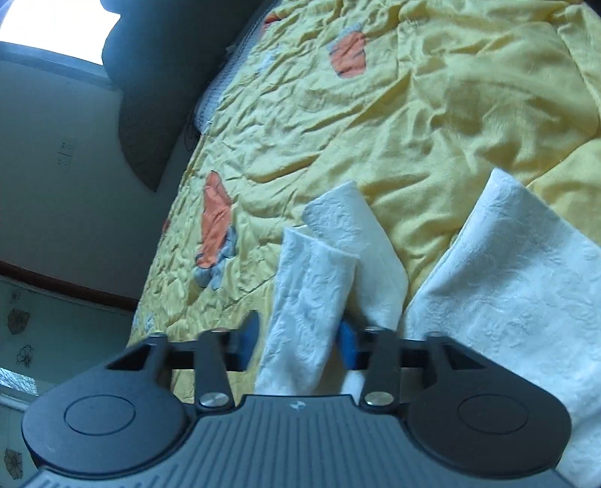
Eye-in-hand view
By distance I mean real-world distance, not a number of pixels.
A straight line from pixel <94, 207> to pixel <437, 392> would be 1.462 metres long.
Pixel <474, 342> sits 0.087 metres from the camera.
By my estimate, pixel <233, 198> is 0.294 metres from the camera.
Between pixel <457, 114> and pixel <94, 207>, the more distant from the lens is pixel <94, 207>.
Pixel <448, 225> appears at a camera distance of 0.113 metres.
For pixel <437, 392> versus pixel <443, 199>, closer to the camera is pixel <437, 392>.
